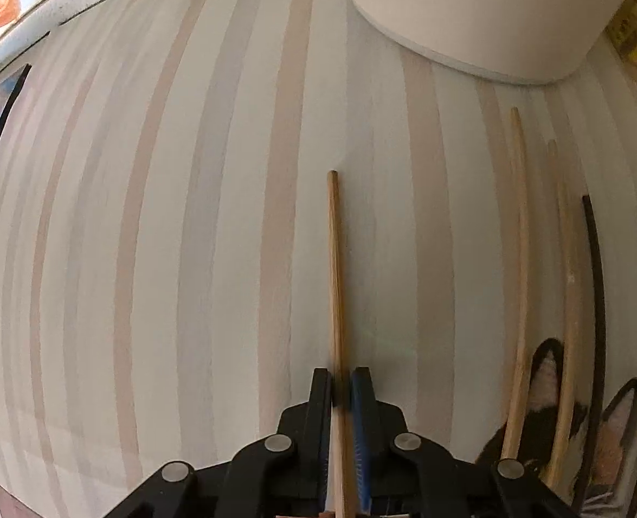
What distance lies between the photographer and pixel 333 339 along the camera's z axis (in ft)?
0.400

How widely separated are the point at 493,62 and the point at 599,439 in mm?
193

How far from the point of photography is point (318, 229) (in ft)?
0.432

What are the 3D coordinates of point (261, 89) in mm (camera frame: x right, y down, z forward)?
(-29, -85, 149)

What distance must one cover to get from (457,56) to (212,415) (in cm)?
20.1

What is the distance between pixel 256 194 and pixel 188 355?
0.240ft

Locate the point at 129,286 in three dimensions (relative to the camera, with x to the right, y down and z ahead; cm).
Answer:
(-8.8, 1.1, 13.7)

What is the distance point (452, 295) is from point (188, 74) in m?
0.179

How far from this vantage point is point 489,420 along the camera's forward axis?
0.109m

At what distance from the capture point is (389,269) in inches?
4.94

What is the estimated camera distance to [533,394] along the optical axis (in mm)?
108

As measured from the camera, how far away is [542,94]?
0.135m

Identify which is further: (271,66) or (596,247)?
(271,66)

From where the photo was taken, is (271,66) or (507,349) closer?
(507,349)

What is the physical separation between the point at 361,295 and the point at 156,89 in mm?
163

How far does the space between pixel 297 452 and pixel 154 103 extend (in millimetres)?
183

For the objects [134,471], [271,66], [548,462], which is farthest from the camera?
[271,66]

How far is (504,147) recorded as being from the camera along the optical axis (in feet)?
0.428

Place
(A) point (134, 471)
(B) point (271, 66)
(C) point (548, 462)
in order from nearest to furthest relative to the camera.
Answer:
(C) point (548, 462) < (A) point (134, 471) < (B) point (271, 66)

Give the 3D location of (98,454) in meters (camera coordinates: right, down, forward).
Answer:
(-0.118, 0.097, 0.123)

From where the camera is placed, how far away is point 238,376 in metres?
0.124

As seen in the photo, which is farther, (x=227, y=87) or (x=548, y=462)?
(x=227, y=87)

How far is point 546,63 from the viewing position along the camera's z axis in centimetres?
12.0
